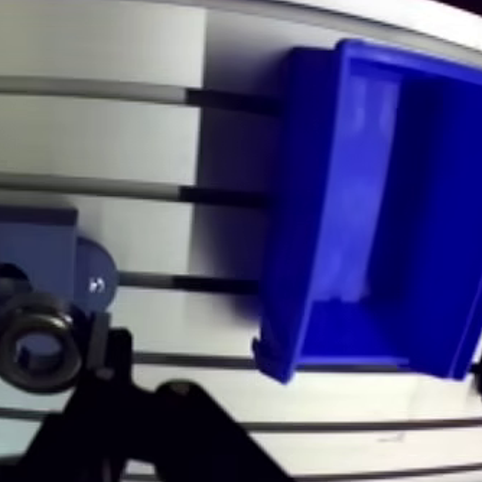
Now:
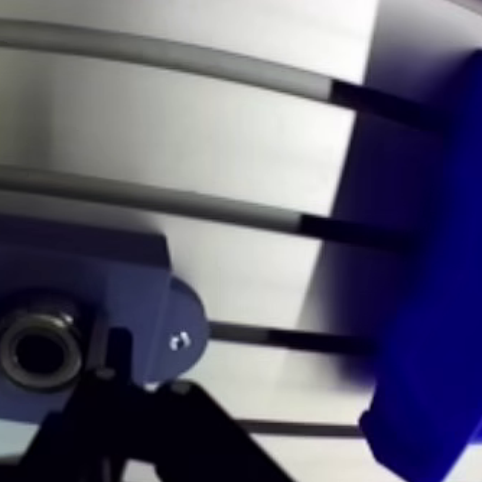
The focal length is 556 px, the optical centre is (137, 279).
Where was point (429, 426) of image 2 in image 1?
[284, 331]
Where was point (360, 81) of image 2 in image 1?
[200, 86]
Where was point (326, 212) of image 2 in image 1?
[192, 183]
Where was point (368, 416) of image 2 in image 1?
[259, 344]
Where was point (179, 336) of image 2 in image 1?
[97, 282]
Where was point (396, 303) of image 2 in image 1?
[265, 249]
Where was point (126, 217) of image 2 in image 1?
[51, 199]
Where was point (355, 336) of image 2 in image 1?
[239, 279]
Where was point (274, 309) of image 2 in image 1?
[168, 259]
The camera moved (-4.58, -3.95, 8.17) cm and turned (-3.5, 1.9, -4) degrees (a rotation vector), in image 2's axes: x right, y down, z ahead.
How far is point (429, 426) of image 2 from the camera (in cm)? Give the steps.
In image 1: (284, 331)
Lens distortion: too large to triangulate
Estimated depth ~ 17.3 cm
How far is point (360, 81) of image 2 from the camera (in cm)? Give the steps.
In image 1: (200, 86)
Lens distortion: too large to triangulate
Estimated depth ~ 16.9 cm
